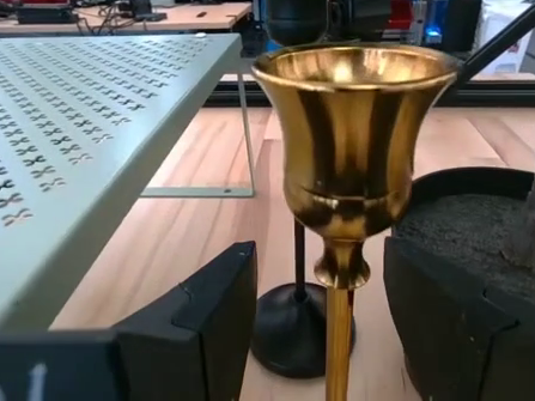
the black plant pot at pixel (x=524, y=271) offset left or right: right 10 cm
gripper tip distance to the gold candle stick holder at pixel (x=356, y=150): 4 cm
the black plant pot at pixel (x=524, y=271) distance along gripper axis: 5 cm
